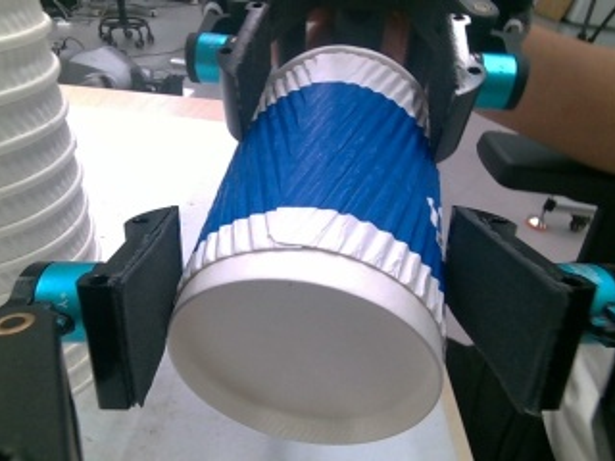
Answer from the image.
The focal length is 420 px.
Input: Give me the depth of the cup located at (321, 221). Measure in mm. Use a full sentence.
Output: The cup located at (321, 221) sits 81mm from the camera.
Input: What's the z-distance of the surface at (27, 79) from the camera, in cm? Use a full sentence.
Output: Looking through the camera, the surface at (27, 79) is about 12.7cm away.
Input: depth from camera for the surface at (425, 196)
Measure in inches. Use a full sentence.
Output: The range from the camera to the surface at (425, 196) is 3.9in.
